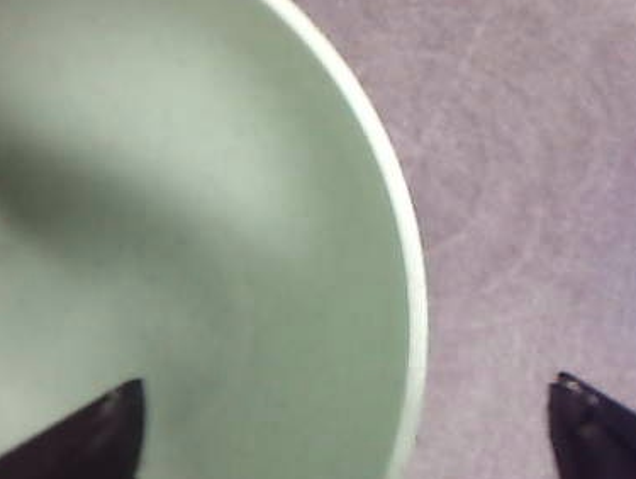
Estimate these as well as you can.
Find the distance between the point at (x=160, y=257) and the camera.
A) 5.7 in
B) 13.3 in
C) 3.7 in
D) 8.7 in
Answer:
D) 8.7 in
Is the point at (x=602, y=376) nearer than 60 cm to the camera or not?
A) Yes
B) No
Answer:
A) Yes
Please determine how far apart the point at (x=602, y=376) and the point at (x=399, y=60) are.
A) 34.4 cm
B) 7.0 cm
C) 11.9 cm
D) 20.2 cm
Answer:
C) 11.9 cm
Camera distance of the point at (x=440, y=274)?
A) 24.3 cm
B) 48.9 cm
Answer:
A) 24.3 cm
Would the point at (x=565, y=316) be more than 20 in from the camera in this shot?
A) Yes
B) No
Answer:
B) No
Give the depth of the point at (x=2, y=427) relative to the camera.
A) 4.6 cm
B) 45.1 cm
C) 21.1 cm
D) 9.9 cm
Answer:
C) 21.1 cm
